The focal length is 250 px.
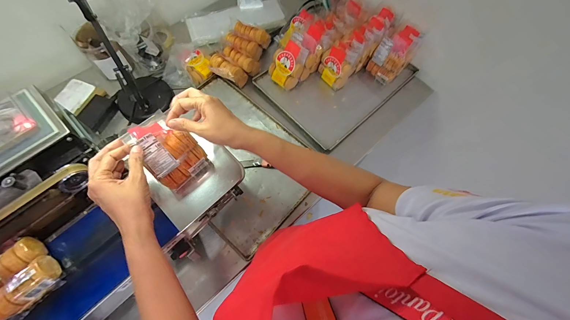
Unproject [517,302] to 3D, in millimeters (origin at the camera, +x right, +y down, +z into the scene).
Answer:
(142, 87, 154)

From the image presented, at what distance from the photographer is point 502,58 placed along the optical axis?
477 mm

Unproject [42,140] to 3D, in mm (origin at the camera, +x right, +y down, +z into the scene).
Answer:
(-371, -30, 385)

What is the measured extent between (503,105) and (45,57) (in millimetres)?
1196

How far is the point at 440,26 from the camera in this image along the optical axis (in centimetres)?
62.0

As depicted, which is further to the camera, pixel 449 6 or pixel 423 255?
pixel 449 6

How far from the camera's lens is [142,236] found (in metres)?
0.324

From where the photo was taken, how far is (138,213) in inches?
12.89

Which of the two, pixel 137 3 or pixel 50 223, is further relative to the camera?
pixel 137 3

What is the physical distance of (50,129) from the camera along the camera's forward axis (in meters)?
0.392

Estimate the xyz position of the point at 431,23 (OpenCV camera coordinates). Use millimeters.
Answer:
(376, -349, 643)

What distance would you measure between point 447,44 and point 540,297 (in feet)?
2.152

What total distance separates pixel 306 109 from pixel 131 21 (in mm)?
515

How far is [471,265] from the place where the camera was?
18.2cm

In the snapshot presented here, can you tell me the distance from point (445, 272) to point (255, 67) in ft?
2.287

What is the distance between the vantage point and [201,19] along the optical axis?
80.2 centimetres

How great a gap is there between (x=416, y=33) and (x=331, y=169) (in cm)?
56.1

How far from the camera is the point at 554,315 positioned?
143 millimetres

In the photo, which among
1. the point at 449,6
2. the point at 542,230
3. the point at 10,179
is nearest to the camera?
the point at 542,230

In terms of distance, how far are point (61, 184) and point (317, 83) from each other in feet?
2.132

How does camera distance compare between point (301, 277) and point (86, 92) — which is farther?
point (86, 92)

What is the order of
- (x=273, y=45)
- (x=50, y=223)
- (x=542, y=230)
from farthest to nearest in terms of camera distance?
(x=273, y=45), (x=50, y=223), (x=542, y=230)

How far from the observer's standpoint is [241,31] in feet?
2.354
